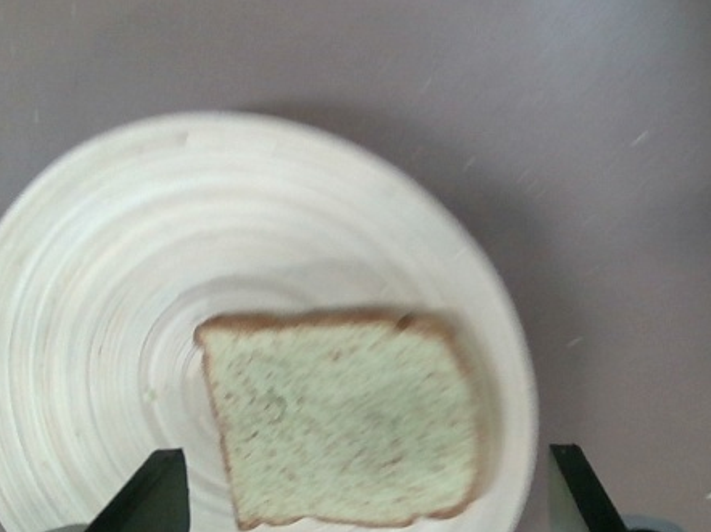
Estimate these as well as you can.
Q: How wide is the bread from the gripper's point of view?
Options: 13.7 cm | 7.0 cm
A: 13.7 cm
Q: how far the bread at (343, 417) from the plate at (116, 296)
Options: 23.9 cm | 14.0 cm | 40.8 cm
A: 14.0 cm
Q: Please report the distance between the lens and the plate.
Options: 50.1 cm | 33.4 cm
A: 33.4 cm
